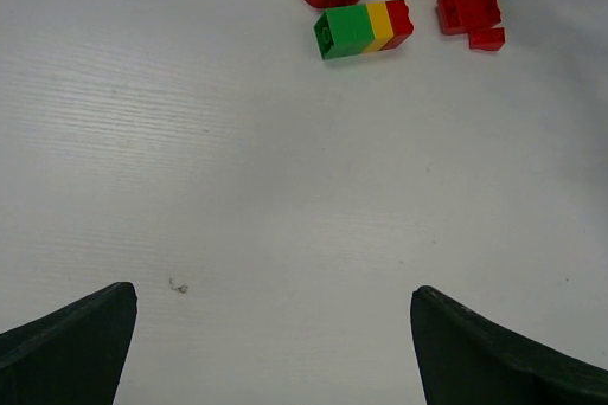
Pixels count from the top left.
Sideways direction for the green brick at <343, 29> to reach alignment with the gripper, in image terms: left.
Direction to move the gripper sideways, toward the yellow brick at <377, 8>: right.
